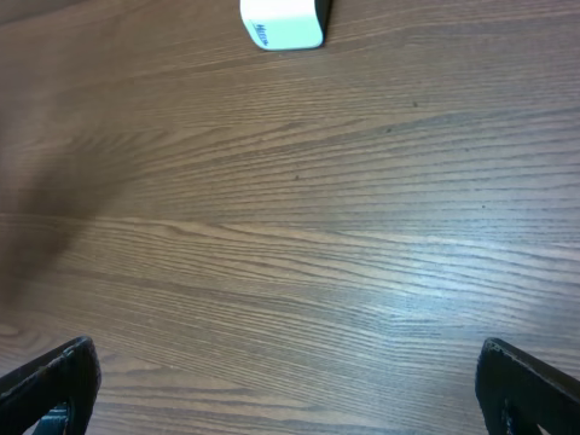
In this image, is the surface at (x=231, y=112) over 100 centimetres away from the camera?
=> no
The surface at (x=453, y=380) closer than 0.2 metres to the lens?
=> no
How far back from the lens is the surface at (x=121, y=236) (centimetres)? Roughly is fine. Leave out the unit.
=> 50
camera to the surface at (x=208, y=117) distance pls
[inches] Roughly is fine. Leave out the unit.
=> 19
